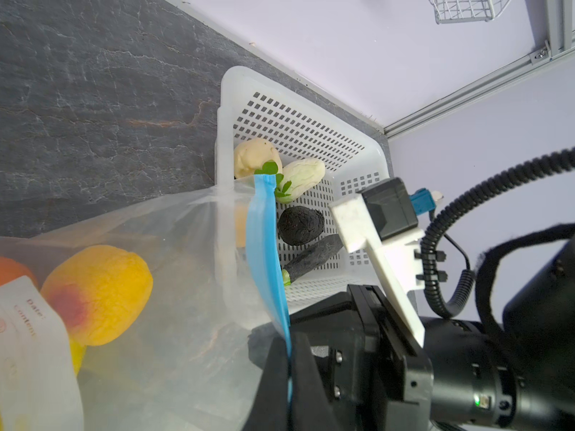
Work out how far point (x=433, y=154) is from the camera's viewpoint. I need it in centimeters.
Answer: Somewhere near 72.3 cm.
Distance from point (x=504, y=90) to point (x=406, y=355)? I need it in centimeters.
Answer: Best guess: 77.8 cm.
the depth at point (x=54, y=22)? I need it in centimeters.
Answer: Roughly 24.9 cm.
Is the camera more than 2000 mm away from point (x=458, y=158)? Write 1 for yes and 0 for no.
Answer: 0
